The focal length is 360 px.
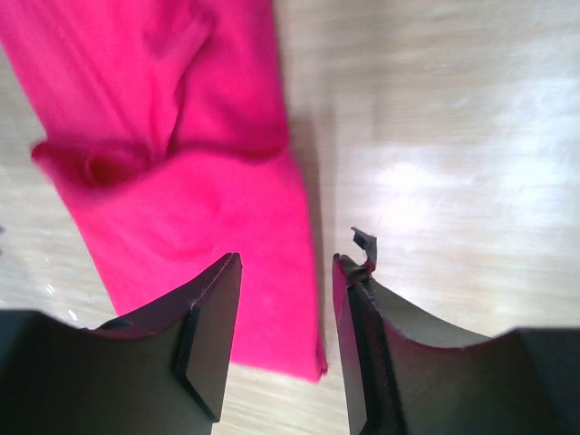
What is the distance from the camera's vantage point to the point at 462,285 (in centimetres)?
21.9

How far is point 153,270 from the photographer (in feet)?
0.991

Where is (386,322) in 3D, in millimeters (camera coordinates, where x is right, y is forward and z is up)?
(20, 76, -22)

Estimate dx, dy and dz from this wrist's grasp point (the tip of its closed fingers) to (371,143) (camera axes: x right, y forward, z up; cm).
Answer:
(4.6, 4.3, 5.8)

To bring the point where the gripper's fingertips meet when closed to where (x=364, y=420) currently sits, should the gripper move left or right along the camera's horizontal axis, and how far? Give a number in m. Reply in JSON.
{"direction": "right", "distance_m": 0.020}

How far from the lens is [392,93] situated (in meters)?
0.175

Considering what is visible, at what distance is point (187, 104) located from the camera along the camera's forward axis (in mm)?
212

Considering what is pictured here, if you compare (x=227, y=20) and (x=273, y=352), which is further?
(x=273, y=352)

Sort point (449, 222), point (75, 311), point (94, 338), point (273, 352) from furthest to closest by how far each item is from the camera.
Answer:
point (75, 311) → point (273, 352) → point (449, 222) → point (94, 338)

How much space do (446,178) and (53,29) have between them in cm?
25.5

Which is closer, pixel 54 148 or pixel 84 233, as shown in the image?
pixel 54 148

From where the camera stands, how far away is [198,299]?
92 millimetres

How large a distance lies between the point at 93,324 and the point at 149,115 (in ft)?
1.061

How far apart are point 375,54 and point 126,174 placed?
19.0 centimetres

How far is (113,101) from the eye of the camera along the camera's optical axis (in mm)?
235

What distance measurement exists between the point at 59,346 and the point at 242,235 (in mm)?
204

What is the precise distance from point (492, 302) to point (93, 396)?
9.08 inches

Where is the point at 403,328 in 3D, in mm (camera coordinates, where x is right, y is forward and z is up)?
(22, 71, -22)

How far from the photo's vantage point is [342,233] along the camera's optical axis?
0.230 m

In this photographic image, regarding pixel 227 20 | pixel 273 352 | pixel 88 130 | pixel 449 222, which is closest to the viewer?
pixel 227 20

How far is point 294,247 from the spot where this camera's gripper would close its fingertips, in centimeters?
8.5

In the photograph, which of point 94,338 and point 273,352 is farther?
point 273,352

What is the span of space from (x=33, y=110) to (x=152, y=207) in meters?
0.123

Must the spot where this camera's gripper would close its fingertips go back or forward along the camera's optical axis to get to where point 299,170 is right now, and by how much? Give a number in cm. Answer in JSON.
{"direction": "forward", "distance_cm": 6.3}

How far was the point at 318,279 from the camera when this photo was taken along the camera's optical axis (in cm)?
26.0

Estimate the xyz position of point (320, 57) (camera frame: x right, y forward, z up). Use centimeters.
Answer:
(1.5, 17.8, 8.0)

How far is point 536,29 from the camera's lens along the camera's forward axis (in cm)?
14.3
